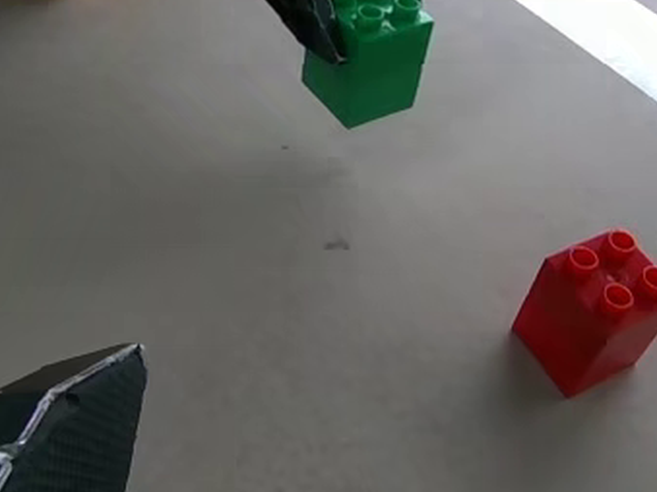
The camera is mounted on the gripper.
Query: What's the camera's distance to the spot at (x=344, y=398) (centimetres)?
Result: 22.6 cm
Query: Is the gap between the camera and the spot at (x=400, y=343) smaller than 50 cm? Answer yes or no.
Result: Yes
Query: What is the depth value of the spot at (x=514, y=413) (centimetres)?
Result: 22.7 cm
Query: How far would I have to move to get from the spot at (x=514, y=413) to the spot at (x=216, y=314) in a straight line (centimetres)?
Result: 9.7 cm
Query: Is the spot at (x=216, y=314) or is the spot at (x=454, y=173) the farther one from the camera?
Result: The spot at (x=454, y=173)
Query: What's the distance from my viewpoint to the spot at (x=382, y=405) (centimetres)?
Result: 22.6 cm
